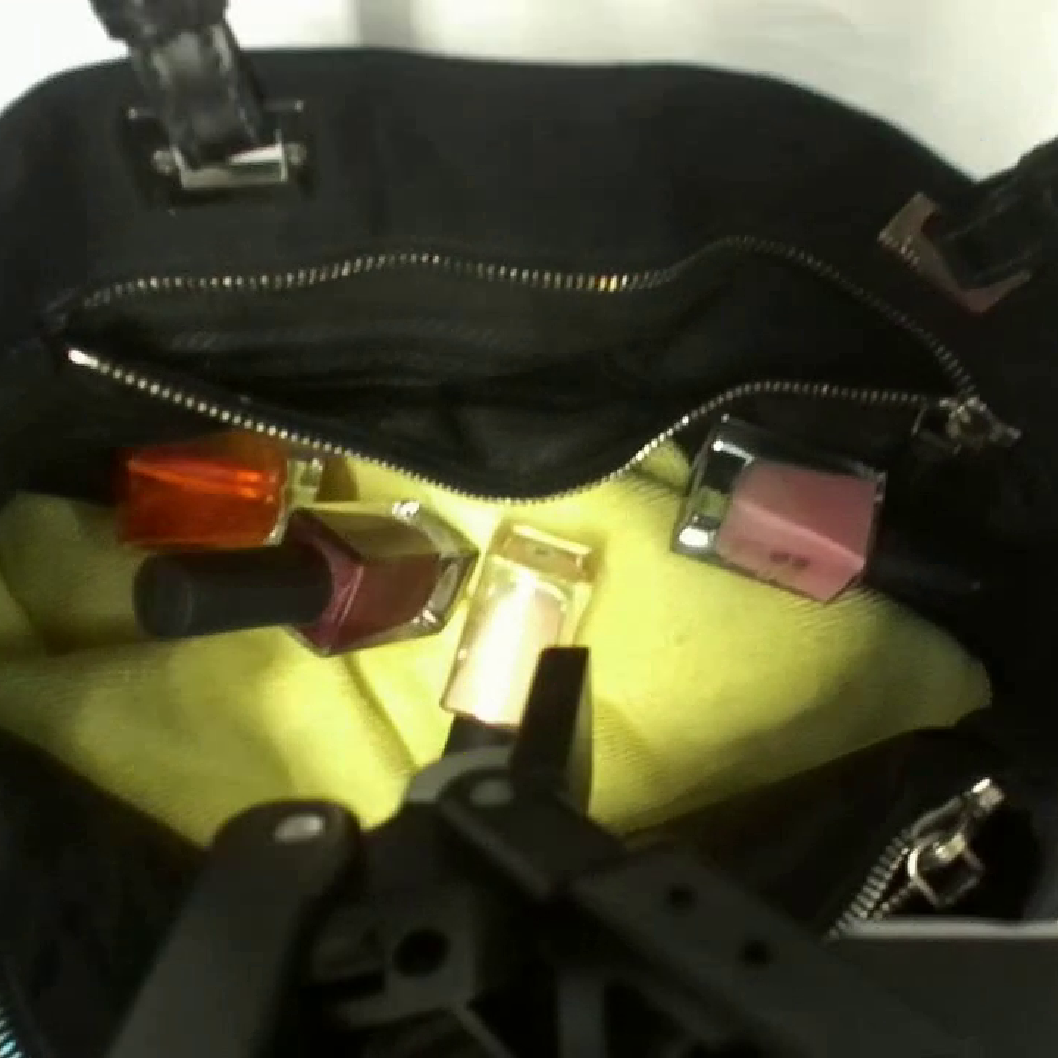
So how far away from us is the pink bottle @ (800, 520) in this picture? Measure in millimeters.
246 mm
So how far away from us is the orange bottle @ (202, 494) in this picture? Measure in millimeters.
248 mm
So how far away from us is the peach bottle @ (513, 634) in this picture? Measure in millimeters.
255 mm
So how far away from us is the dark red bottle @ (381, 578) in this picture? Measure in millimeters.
243 mm
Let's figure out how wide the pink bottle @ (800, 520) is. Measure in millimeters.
45 mm
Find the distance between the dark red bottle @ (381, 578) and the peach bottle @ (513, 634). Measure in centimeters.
3.3 cm
